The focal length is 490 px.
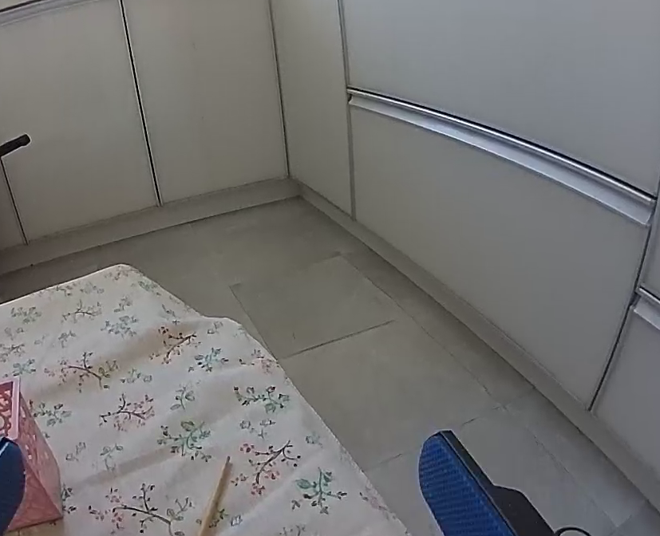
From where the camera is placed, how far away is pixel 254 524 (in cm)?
32.3

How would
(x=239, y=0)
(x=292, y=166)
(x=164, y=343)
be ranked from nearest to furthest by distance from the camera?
(x=164, y=343) < (x=239, y=0) < (x=292, y=166)

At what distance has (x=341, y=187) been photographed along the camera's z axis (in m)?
1.21

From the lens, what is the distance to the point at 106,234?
1.31 metres

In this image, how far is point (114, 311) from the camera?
0.56m

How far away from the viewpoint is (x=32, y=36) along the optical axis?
3.172 ft

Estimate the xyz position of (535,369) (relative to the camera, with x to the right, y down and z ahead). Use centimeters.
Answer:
(36.0, 16.4, 78.3)

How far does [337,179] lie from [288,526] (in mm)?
987

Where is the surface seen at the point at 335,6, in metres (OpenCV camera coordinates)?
(0.037, -0.565, 0.964)

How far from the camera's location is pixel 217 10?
117.5 centimetres

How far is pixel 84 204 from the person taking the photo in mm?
1234

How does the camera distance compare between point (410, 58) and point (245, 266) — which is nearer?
point (410, 58)

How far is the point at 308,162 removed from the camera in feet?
4.41

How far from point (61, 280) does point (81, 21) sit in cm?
69.8

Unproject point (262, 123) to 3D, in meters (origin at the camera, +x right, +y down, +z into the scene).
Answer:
(-0.183, -0.423, 1.381)

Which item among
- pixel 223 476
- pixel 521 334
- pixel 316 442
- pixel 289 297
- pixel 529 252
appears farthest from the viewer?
pixel 289 297

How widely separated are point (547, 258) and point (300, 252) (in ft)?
2.33

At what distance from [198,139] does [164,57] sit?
0.26 meters

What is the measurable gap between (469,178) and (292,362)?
0.45 metres

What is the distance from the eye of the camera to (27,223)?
1.17 m

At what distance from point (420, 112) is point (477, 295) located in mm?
337

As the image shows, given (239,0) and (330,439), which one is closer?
(330,439)

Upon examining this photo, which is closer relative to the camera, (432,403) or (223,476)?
(223,476)
